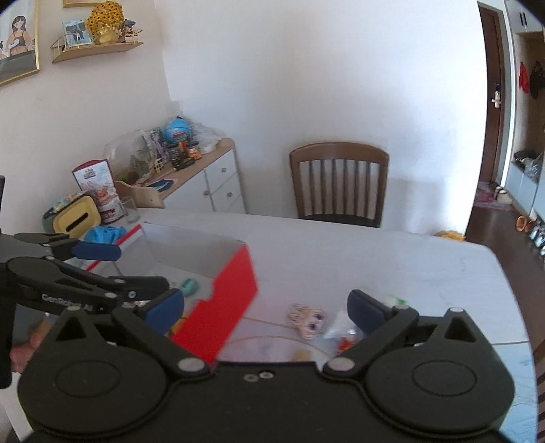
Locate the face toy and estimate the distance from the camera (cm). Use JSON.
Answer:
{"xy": [308, 322], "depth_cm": 34.1}

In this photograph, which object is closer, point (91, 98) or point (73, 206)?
point (73, 206)

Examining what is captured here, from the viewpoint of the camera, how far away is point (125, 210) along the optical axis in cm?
69.6

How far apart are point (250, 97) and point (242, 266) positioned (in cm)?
96.2

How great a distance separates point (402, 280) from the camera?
1.336 feet

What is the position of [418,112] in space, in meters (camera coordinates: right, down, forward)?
(0.625, -0.508, 0.848)

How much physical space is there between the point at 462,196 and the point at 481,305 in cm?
91.5

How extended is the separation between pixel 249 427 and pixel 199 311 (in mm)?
268

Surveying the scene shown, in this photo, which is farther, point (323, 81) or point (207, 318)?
point (323, 81)

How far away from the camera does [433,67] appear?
0.689 m

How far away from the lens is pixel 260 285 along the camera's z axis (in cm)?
44.4

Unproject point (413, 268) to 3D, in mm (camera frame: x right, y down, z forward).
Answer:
(271, 67, 425)

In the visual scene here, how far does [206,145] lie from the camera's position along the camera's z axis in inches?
44.56

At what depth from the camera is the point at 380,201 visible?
1.043 m

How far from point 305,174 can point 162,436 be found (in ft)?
3.773

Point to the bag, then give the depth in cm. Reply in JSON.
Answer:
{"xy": [343, 326], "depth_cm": 33.9}

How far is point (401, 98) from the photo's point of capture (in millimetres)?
846

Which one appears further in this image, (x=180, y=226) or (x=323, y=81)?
(x=323, y=81)

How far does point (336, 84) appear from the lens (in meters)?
0.911
